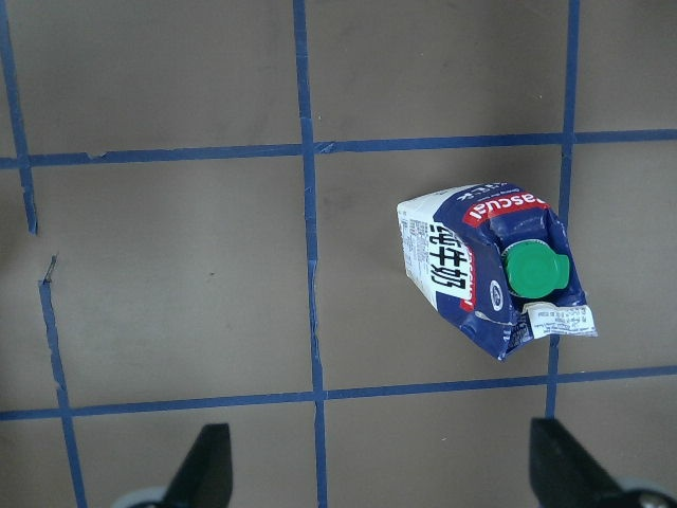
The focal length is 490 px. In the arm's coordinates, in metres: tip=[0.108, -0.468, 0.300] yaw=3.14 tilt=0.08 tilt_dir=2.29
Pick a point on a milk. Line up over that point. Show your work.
Milk: pixel (487, 270)
Where the gripper would land: (336, 267)
Offset right in the picture ≈ 0.083 m
Offset up in the picture ≈ 0.026 m
Picture right, in the arm's axes = (cos(yaw), sin(yaw)) = (cos(3.14), sin(3.14)) = (-1.000, 0.002)
Picture up, in the arm's axes = (-sin(yaw), cos(yaw)) = (-0.002, -1.000)
Move = offset right × picture right + offset up × picture up = 0.083 × (-1.000, 0.002) + 0.026 × (-0.002, -1.000) = (-0.083, -0.026) m
New position = tip + move = (0.108, -0.468) + (-0.083, -0.026) = (0.025, -0.494) m
Length of the move = √((-0.083)² + (-0.026)²) = 0.087 m
Lined up before the move (within 0.02 m)? 0.087 ≥ 0.02, so no
